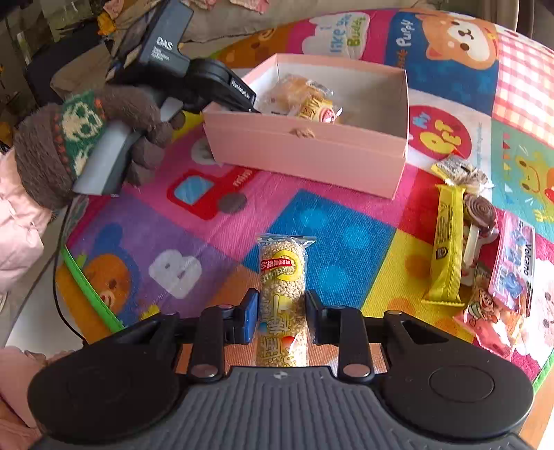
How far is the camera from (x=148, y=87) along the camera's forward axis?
0.170m

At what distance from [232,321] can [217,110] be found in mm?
219

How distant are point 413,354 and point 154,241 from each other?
0.746 feet

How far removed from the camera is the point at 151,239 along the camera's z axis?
224 millimetres

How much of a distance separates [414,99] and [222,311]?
0.412 meters

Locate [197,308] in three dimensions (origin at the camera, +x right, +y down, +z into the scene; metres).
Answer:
(-0.064, 0.057, 0.184)

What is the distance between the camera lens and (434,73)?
30.1 centimetres

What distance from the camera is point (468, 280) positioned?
0.556 feet

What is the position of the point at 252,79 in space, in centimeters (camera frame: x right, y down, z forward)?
(-3.7, -19.7, 28.7)

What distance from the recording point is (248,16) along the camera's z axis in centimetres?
90.1

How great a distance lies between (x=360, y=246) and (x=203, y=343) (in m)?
0.165

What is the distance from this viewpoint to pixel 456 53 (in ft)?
0.863

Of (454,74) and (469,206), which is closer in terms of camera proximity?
(469,206)

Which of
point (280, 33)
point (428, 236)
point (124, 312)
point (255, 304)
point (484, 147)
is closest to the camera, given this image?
point (255, 304)

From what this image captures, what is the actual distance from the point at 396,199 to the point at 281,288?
16.2cm

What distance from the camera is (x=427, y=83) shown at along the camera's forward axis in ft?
1.036

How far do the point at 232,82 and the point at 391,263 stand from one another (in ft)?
0.673

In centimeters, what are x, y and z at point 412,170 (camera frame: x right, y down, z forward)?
(14.3, -6.9, 25.1)

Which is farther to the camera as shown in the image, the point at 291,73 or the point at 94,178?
the point at 291,73

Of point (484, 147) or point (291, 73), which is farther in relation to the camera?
point (291, 73)

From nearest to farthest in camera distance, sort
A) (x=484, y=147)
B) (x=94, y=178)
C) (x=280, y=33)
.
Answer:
1. (x=94, y=178)
2. (x=484, y=147)
3. (x=280, y=33)

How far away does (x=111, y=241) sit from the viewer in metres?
0.226

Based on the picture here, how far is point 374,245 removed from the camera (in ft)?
0.670
